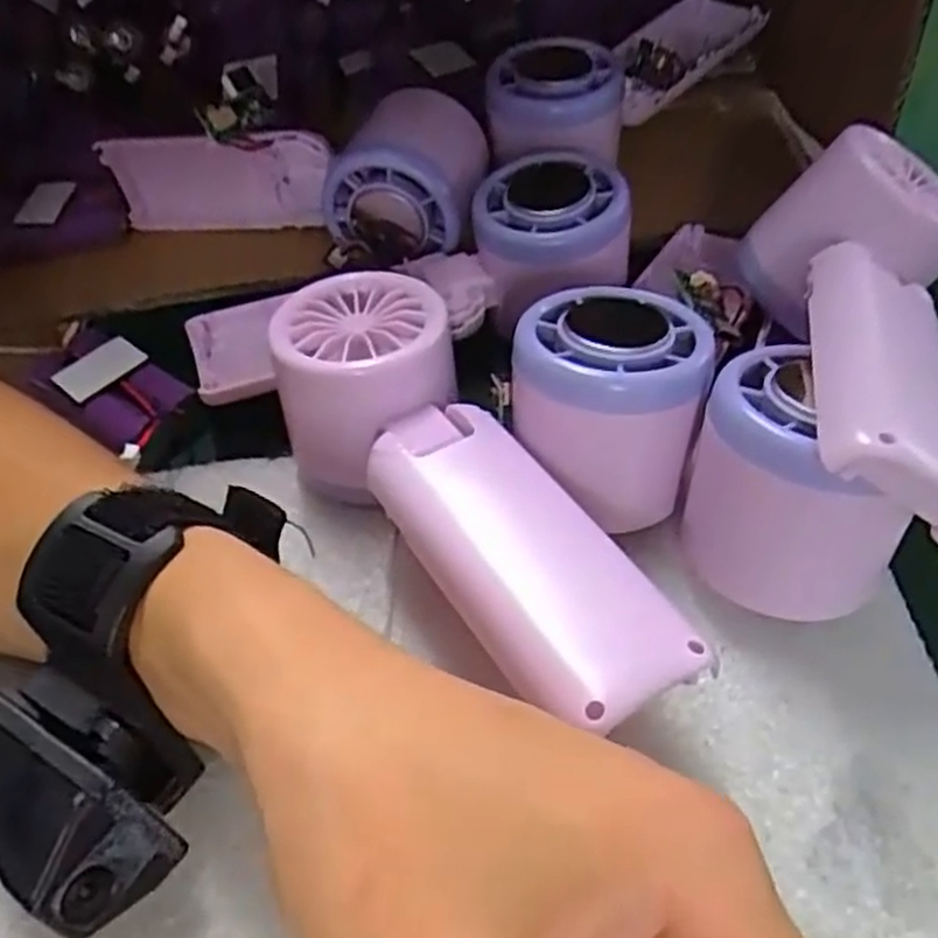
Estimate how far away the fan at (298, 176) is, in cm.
36.2
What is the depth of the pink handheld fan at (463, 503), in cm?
24.4
